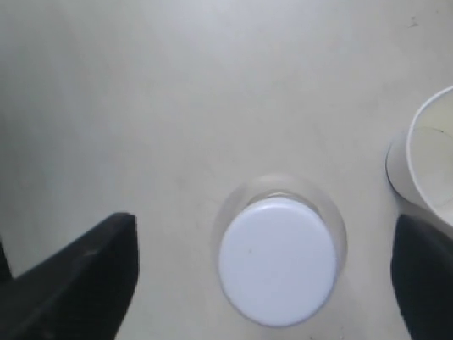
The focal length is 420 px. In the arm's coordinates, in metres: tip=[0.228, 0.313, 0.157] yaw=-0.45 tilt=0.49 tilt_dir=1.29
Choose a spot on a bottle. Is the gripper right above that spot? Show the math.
Bottle: pixel (274, 262)
Where the gripper would land: (271, 236)
Offset right in the picture ≈ 0.002 m
Offset up in the picture ≈ -0.008 m
Picture right, in the arm's axes = (cos(yaw), sin(yaw)) = (cos(-0.45), sin(-0.45)) = (0.900, -0.435)
Picture up, in the arm's axes = (-sin(yaw), cos(yaw)) = (0.435, 0.900)
Move = offset right × picture right + offset up × picture up = 0.002 × (0.900, -0.435) + (-0.008) × (0.435, 0.900) = (-0.002, -0.008) m
Goal = tip + move = (0.228, 0.313) + (-0.002, -0.008) = (0.226, 0.305) m
Length of the move = √((-0.002)² + (-0.008)²) = 0.008 m
Lined up (within 0.02 m)? 0.008 < 0.02, so yes
